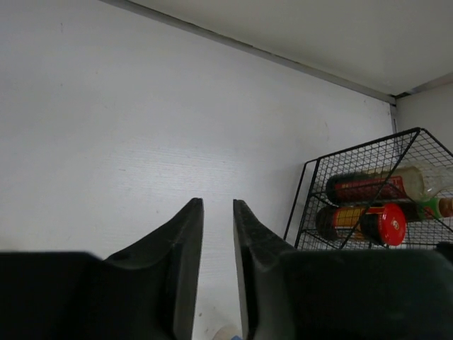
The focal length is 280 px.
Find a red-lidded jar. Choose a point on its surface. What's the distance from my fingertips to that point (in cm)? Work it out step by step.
Where the fingertips would meet: at (217, 204), depth ≈ 14.9 cm
Red-lidded jar: at (381, 226), depth ≈ 40.8 cm
Forward = object depth - fingertip depth = 40.8 - 14.9 = 25.9 cm
Right of the fingertips ≈ 23.3 cm
Down from the fingertips ≈ 6.1 cm
Total distance = √(forward² + right² + down²) = √(25.9² + 23.3² + 6.1²) = 35.4 cm
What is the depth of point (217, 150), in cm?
49.2
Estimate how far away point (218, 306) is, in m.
0.44
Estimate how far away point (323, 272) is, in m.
0.03
